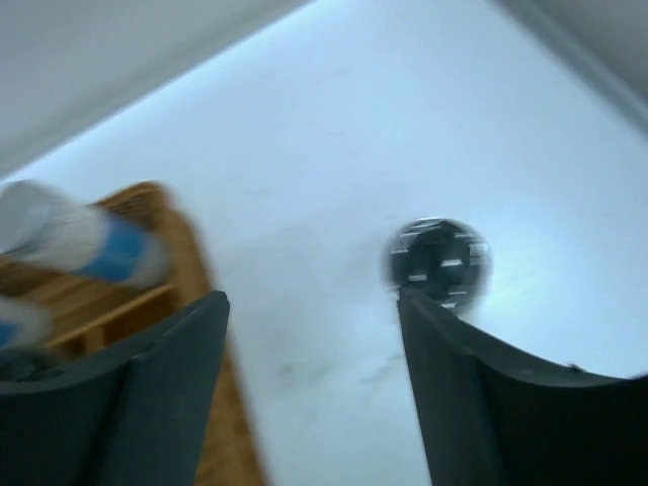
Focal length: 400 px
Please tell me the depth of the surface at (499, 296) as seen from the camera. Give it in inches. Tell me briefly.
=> It's about 13.2 inches away.
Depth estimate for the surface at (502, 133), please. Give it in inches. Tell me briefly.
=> The camera is 15.4 inches from the surface at (502, 133).
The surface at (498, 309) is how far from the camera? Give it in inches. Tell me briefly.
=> Maybe 13.0 inches.
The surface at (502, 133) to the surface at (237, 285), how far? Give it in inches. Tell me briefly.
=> Around 12.0 inches.
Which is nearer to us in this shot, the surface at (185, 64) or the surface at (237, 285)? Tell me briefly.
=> The surface at (237, 285) is the nearer one.
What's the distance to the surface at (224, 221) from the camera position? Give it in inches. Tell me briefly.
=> Maybe 17.1 inches.
